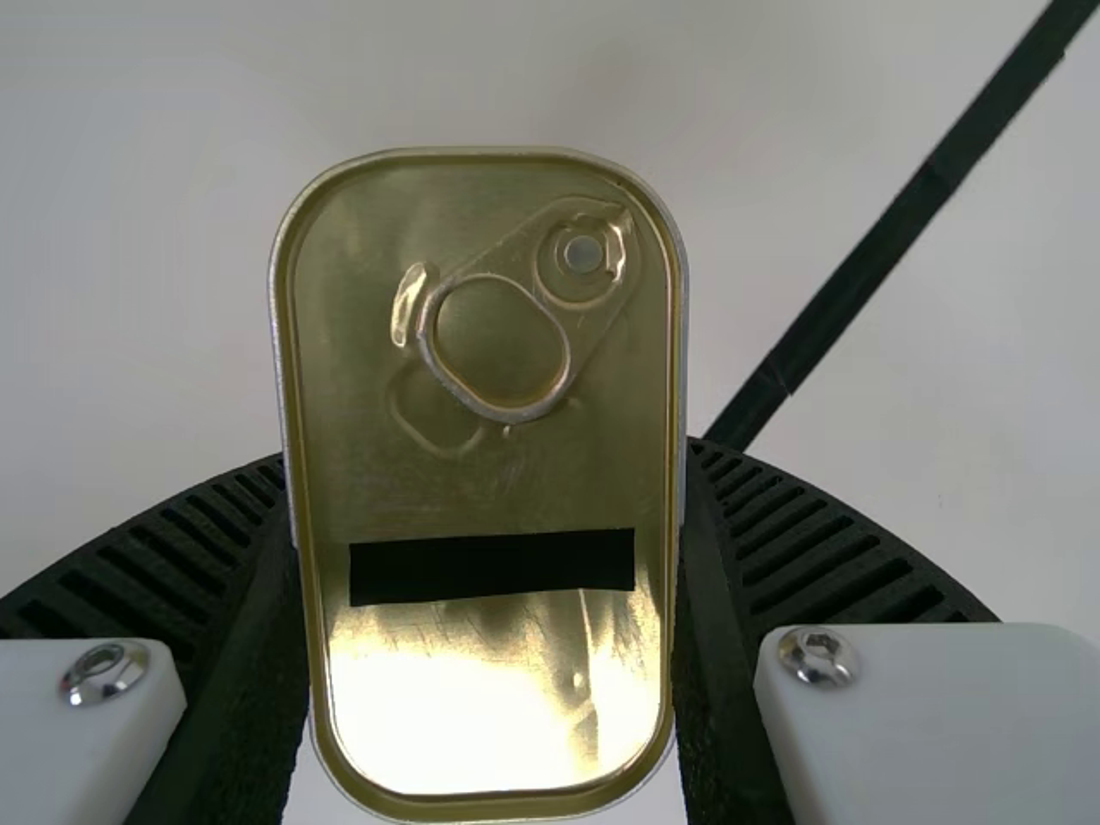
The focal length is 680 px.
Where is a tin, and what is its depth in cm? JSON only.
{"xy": [492, 652], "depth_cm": 9.6}
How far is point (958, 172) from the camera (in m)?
0.271
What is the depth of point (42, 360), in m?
0.225
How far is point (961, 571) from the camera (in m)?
0.297
